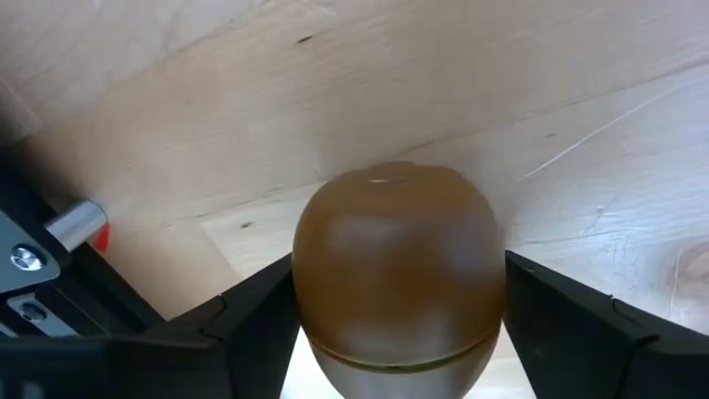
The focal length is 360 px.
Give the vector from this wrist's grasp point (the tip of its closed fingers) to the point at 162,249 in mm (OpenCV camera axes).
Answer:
(-82, -2, 22)

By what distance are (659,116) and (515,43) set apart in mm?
36

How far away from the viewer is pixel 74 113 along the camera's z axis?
104 mm

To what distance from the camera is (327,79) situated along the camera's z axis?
85mm

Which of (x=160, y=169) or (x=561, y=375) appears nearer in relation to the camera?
(x=561, y=375)

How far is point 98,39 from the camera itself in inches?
3.54

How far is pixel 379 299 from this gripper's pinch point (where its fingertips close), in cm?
3.6

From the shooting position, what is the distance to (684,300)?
0.104 metres

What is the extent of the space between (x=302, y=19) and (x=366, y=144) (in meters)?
0.033

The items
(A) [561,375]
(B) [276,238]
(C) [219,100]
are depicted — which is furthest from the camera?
(B) [276,238]

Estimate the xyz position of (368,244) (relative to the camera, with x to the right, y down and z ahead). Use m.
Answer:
(0.002, 0.009, 0.075)

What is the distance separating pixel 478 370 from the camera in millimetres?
85

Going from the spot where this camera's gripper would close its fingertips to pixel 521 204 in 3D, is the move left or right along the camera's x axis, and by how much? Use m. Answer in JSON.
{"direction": "right", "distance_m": 0.034}

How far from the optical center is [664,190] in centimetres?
8.7

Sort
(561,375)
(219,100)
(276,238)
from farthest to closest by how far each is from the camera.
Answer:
(276,238) → (219,100) → (561,375)

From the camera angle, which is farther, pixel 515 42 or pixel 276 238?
pixel 276 238

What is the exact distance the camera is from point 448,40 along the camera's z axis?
3.02 inches

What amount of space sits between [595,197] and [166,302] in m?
0.160

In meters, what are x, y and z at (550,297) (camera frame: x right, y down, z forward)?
(0.040, 0.020, 0.075)

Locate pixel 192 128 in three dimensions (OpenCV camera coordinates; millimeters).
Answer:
(-46, -21, 100)

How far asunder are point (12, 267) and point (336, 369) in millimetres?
106

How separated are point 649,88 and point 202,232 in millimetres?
129

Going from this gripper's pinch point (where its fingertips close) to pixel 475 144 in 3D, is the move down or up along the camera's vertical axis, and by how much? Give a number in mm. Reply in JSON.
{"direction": "up", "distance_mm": 33}

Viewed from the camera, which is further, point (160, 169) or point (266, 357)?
point (160, 169)

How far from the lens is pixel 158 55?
90 mm

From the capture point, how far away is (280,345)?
93mm
